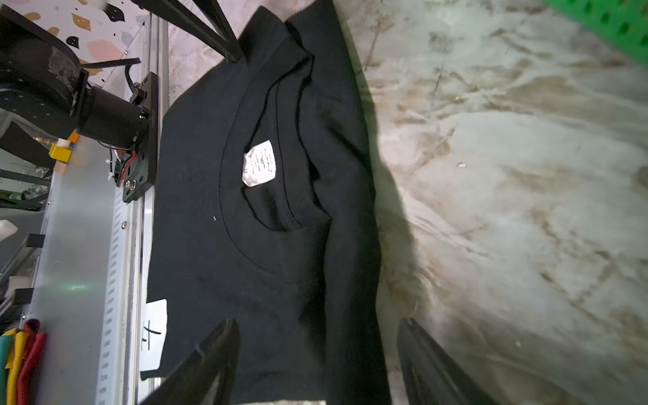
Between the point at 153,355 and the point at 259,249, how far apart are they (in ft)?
0.49

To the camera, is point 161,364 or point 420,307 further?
point 161,364

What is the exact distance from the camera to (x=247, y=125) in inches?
7.53

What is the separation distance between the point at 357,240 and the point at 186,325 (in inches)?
6.24

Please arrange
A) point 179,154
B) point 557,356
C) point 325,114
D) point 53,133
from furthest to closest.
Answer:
point 53,133, point 179,154, point 325,114, point 557,356

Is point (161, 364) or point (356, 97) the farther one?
point (161, 364)

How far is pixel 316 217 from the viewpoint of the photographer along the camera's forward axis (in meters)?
0.13

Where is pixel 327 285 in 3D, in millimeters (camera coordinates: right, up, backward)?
(4, -42, -121)

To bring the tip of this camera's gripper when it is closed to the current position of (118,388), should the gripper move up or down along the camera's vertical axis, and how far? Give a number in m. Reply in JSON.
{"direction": "down", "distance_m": 0.130}

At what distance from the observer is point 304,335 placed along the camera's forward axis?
0.12 m

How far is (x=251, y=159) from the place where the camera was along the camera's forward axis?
0.18 m

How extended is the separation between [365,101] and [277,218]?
9.6 centimetres

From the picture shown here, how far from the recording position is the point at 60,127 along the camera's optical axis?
0.26 metres

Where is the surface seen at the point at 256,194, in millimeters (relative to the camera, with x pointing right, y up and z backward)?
(-47, 4, -170)

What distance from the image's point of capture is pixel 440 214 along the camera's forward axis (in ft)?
0.38

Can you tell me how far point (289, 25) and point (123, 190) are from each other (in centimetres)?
31.0

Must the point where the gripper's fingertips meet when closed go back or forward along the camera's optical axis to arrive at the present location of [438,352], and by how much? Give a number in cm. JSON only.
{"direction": "back", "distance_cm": 2.2}

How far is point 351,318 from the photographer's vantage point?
0.11 m

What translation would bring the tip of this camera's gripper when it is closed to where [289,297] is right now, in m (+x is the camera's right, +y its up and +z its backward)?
(-0.018, -0.001, -0.036)

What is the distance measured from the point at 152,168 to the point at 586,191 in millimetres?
386

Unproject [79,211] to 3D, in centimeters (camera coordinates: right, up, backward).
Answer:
(-46.9, -1.9, -44.0)

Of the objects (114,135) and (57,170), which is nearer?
(114,135)

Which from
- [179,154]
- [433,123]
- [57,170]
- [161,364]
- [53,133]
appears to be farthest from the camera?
[57,170]

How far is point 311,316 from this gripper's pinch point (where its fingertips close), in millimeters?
32

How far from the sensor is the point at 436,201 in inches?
4.70

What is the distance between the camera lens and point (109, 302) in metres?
0.29

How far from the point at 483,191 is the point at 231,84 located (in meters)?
0.22
